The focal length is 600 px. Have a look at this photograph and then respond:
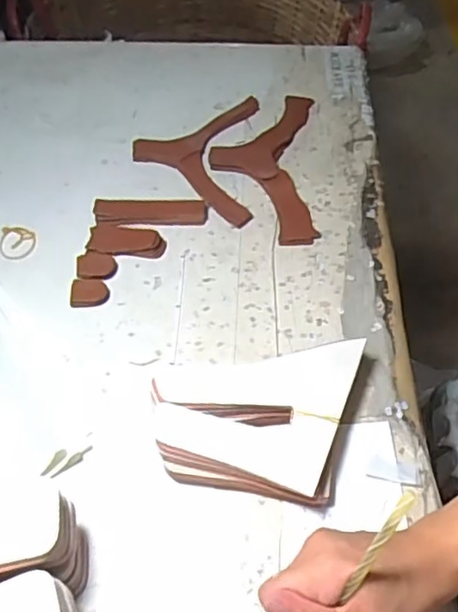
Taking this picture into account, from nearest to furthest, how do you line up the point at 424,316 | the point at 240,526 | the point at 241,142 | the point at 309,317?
1. the point at 240,526
2. the point at 309,317
3. the point at 241,142
4. the point at 424,316

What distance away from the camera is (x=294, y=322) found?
0.602m

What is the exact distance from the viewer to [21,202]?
713mm

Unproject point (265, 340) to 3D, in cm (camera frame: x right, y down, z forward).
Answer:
(3.6, 3.3, 58.9)

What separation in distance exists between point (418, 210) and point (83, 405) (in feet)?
5.474

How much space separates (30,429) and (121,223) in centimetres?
25.1

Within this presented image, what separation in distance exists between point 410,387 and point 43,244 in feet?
1.381

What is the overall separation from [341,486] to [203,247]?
0.990 feet

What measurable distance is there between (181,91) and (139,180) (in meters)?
0.180

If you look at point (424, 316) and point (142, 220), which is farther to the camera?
point (424, 316)

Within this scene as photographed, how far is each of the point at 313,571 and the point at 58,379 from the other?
295 millimetres

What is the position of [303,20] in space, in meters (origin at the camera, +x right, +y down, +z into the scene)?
(0.207, -0.792, 1.665)

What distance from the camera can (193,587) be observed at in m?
0.456

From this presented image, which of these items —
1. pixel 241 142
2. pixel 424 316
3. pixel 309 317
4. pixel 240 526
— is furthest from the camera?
pixel 424 316

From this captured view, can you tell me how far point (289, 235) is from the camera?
66.6 centimetres

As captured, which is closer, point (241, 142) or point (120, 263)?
point (120, 263)

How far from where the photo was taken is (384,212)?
2.271ft

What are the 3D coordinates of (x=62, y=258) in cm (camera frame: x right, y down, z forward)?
(-18.2, -5.2, 67.1)

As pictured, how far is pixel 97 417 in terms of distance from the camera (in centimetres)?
54.0

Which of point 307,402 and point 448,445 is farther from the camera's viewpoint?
point 448,445

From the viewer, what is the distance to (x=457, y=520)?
0.400 metres

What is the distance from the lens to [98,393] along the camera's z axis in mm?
554

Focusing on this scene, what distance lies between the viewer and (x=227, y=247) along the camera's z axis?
66.4 cm
